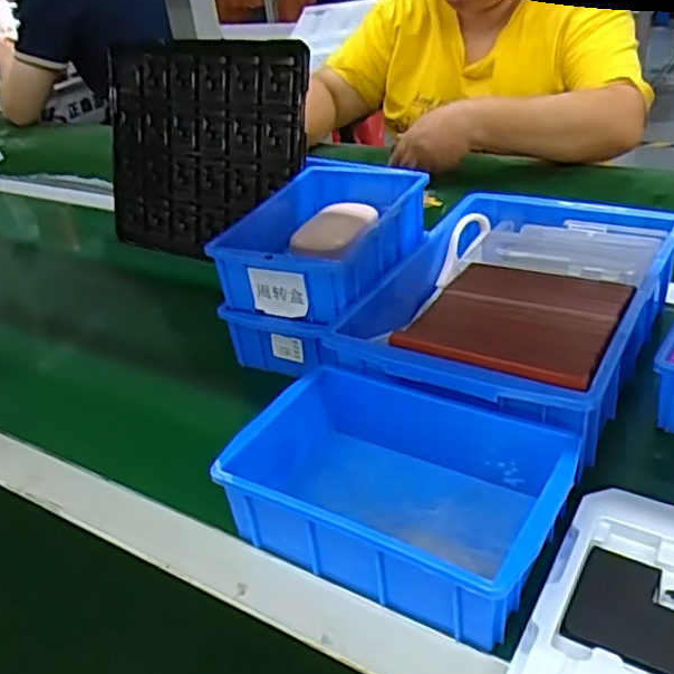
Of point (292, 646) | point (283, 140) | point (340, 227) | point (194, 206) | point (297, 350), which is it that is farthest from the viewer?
point (194, 206)

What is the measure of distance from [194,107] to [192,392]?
0.364 meters

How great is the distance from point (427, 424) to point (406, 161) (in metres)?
0.566

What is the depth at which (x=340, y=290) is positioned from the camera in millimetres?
584

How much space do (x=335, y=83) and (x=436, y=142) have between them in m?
0.388

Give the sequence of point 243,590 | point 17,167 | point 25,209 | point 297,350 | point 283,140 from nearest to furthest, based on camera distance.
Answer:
point 243,590
point 297,350
point 283,140
point 17,167
point 25,209

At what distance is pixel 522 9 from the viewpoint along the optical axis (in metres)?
1.152

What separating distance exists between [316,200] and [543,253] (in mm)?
255

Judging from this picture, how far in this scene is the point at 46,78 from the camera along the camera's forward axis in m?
1.831

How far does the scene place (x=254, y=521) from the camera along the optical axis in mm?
468

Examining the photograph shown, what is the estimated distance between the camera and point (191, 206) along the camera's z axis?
2.984ft

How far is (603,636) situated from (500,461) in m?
0.133

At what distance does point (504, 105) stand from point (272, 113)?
33.8 centimetres

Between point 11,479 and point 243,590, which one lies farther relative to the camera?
point 11,479

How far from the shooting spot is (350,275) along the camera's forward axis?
591 mm

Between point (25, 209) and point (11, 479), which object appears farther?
point (25, 209)

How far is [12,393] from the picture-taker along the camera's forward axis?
2.281 ft

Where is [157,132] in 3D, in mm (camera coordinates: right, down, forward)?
(-232, -266, 922)

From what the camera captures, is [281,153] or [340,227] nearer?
[340,227]

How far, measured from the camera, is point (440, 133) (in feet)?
3.210

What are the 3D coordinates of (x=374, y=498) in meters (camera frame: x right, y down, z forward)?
(0.026, 0.113, 0.503)

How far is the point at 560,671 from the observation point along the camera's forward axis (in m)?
0.366

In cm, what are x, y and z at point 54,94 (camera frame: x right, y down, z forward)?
(-75.4, -64.7, 188.8)
